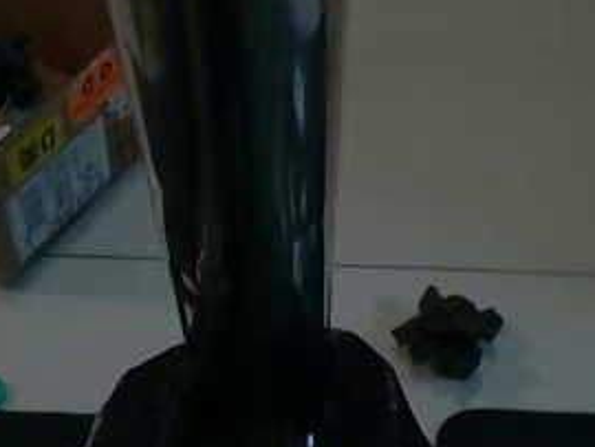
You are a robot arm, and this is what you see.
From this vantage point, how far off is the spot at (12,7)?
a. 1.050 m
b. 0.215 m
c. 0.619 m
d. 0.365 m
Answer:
a
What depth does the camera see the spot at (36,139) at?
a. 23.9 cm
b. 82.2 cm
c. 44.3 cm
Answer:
b
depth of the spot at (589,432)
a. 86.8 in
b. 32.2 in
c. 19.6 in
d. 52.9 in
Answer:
b
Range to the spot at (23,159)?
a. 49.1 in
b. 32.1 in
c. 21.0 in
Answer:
b
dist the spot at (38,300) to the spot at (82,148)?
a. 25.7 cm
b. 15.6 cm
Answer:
b
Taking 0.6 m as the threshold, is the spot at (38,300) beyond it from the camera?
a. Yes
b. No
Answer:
a
